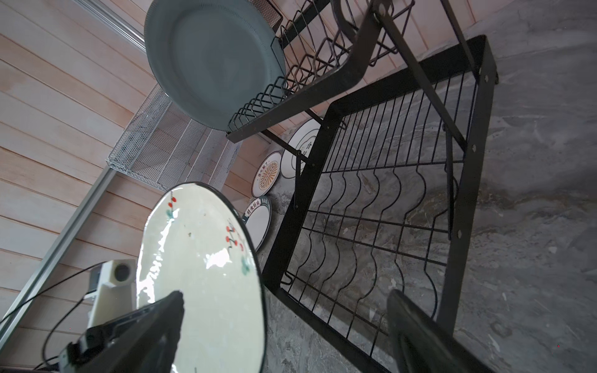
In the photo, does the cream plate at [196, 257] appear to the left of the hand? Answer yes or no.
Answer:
Yes
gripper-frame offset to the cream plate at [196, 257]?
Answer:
8.7 cm left, then 7.1 cm down, then 9.7 cm forward
